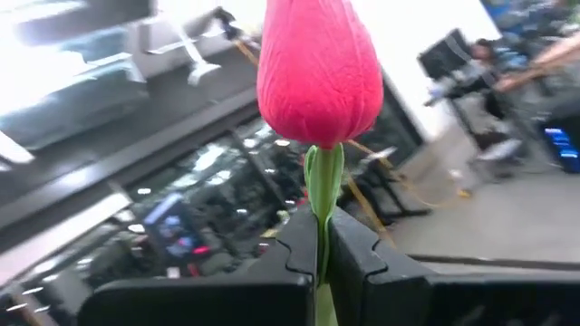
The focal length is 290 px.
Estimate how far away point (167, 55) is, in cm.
317.8
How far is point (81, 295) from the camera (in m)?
2.824
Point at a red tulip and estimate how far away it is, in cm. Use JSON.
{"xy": [319, 71], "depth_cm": 8.1}
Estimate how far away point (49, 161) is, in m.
2.732
